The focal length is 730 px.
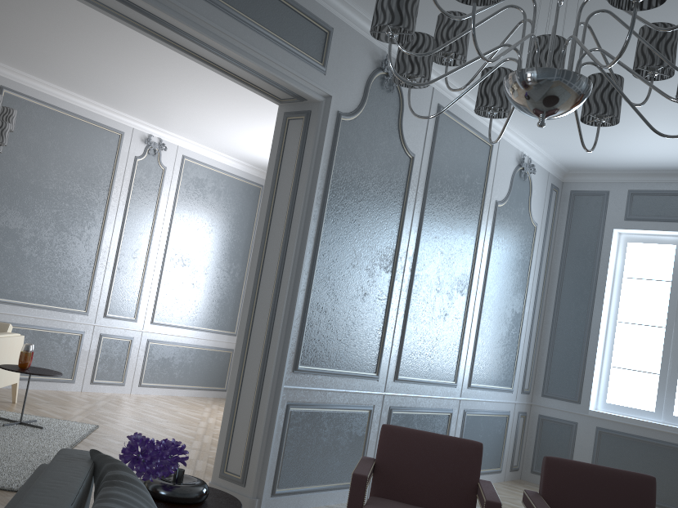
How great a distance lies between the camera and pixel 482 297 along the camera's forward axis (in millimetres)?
5499

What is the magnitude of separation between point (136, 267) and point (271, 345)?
4.00 meters

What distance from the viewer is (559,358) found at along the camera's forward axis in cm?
633

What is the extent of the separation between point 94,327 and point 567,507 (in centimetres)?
524

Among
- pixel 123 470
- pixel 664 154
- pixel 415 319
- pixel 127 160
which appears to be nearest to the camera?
pixel 123 470

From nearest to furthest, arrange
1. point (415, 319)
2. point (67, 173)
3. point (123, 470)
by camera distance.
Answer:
1. point (123, 470)
2. point (415, 319)
3. point (67, 173)

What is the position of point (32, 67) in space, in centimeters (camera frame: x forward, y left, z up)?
(603, 258, 157)

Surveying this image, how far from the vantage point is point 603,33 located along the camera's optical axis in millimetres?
3816

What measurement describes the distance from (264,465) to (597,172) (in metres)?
4.14

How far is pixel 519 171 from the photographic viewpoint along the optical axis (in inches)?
231

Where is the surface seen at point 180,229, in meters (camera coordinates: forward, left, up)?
(7.80, 1.72, 0.26)

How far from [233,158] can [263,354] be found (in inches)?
190

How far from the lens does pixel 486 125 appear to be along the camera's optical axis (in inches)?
211

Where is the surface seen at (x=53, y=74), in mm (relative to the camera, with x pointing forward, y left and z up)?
(6147, 2440, 1535)

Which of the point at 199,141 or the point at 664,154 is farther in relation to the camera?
the point at 199,141

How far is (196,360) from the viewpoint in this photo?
26.6 ft

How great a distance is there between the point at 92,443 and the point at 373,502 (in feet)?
8.41

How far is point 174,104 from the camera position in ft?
21.2

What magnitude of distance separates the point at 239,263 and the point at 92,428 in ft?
11.9

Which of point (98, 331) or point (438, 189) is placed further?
point (98, 331)

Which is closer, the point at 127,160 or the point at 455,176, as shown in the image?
the point at 455,176

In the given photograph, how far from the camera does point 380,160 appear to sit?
171 inches

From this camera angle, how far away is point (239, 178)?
8422mm
